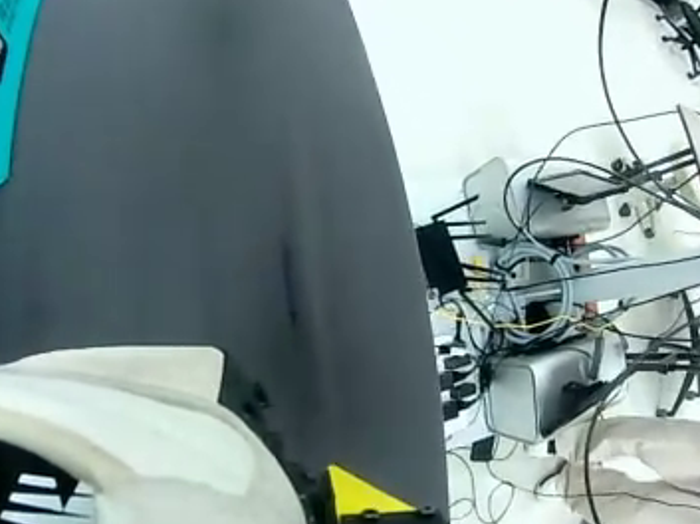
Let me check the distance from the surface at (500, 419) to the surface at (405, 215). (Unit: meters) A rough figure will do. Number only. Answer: 0.90
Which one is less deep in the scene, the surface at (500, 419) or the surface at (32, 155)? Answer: surface at (32, 155)
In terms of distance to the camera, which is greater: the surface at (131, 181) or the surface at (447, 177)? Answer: surface at (447, 177)
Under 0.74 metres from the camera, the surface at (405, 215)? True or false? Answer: true
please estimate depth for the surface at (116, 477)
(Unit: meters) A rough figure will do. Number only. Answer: 0.06
